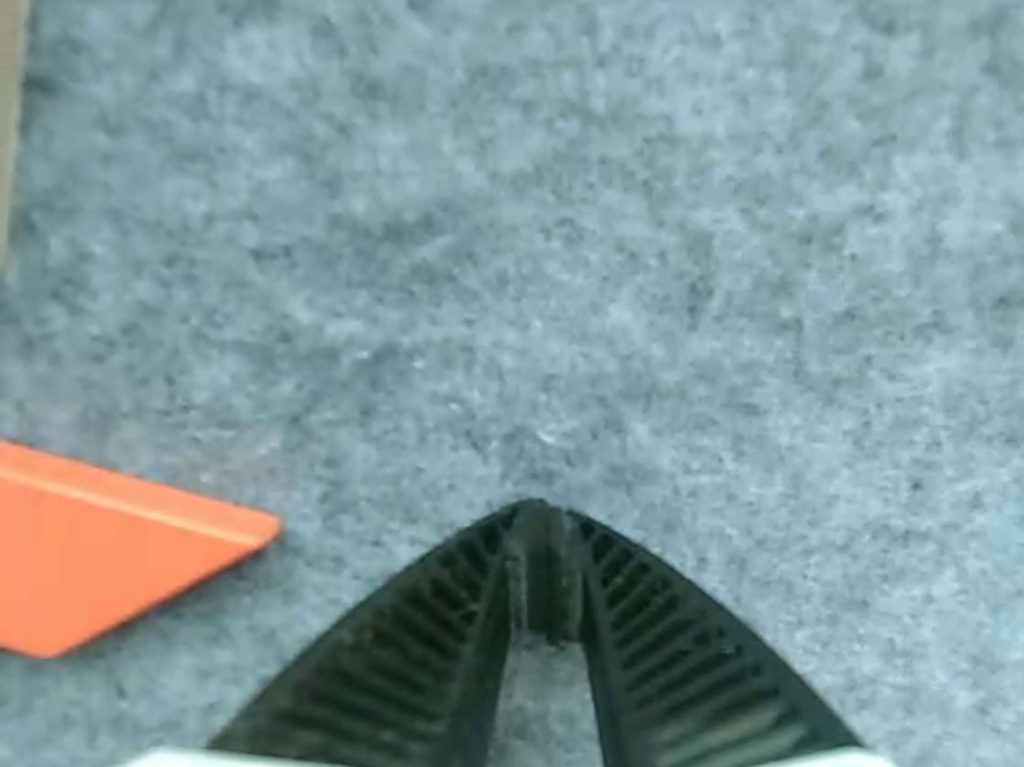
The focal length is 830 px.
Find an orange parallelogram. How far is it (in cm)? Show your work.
Location: (100, 544)
Edges: (99, 634), (141, 481)
Span in pixels = √((141 − 99)² + (634 − 481)²) = 159 px
True span ≈ 2.0 cm
Depth = focal length × true span / span in pixels = 830 × 2.0 / 159 = 10.4 cm
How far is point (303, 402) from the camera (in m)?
0.11
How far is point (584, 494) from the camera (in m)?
0.12
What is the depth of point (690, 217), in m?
0.11
